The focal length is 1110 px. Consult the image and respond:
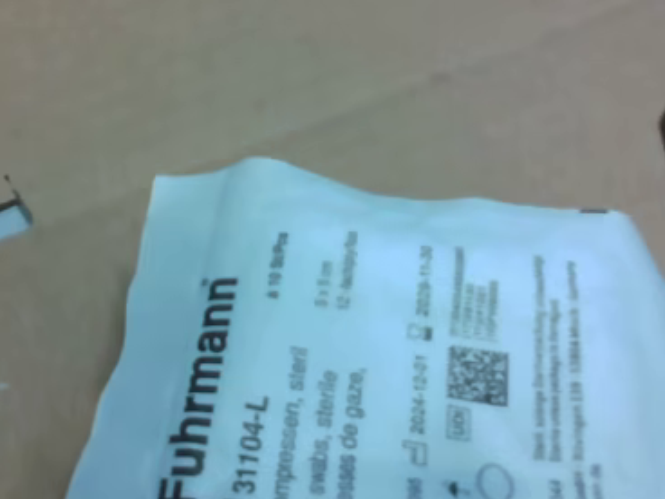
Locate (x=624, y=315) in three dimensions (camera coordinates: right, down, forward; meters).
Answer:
(0.042, 0.009, 0.165)

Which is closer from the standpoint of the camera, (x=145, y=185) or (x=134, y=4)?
(x=145, y=185)

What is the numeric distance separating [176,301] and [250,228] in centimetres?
1.6

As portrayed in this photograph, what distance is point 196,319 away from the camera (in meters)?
0.160

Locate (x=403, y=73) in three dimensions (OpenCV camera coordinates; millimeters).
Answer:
(15, -38, 242)

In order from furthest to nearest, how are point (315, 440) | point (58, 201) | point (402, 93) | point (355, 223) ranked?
1. point (402, 93)
2. point (58, 201)
3. point (355, 223)
4. point (315, 440)

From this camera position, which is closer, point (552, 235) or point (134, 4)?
point (552, 235)

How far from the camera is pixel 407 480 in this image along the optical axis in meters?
0.146

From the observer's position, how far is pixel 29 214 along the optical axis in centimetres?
19.8

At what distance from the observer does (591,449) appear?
0.151 meters

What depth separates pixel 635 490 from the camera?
0.148 meters

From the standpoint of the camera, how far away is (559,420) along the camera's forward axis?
0.153 meters

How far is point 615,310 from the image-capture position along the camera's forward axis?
165mm

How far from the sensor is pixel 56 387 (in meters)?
0.175

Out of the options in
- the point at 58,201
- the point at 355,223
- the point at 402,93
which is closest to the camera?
the point at 355,223

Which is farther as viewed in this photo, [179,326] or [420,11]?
[420,11]

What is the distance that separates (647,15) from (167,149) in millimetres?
124

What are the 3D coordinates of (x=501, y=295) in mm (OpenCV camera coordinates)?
(24, 7, 163)

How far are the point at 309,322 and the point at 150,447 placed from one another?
2.8 cm

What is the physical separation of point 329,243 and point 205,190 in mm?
25

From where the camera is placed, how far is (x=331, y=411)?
0.494 ft

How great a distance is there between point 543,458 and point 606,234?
0.042 metres

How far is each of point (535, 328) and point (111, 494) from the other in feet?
0.208
